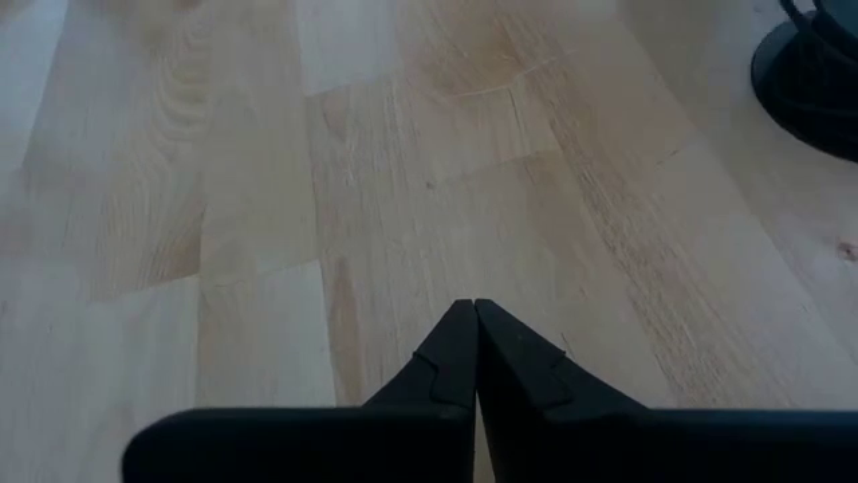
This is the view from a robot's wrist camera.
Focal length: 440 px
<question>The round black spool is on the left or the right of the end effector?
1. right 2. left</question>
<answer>1.</answer>
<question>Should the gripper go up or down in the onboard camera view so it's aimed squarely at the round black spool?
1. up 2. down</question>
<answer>1.</answer>
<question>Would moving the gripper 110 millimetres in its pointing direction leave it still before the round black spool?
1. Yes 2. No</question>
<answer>2.</answer>
